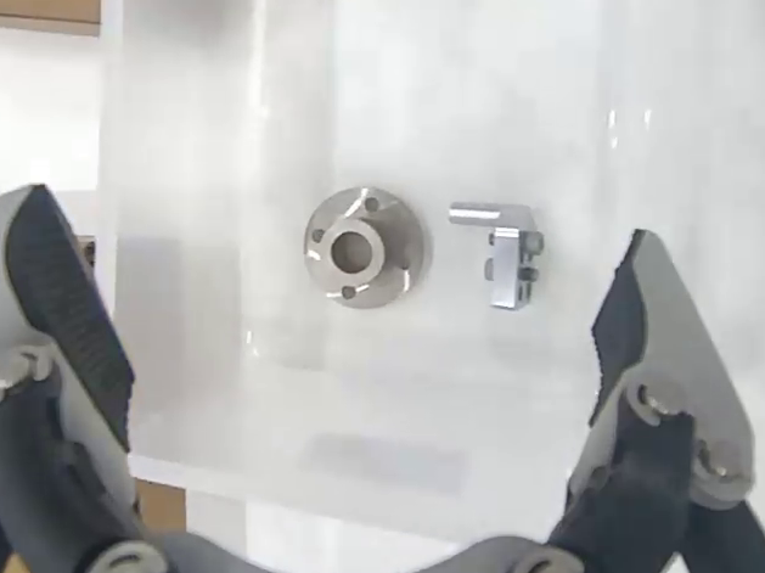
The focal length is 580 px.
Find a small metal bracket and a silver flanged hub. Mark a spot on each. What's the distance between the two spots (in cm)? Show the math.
Small metal bracket: pixel (513, 232), depth ≈ 23.6 cm
Silver flanged hub: pixel (363, 242), depth ≈ 25.9 cm
Offset in the image plane ≈ 5.9 cm
Depth offset = 25.9 - 23.6 = 2.3 cm
Distance = √(offset in the image plane² + depth offset²) = √(5.9² + 2.3²) = 6.3 cm
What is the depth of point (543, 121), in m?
0.245
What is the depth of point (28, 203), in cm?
10.0
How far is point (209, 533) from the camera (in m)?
0.296
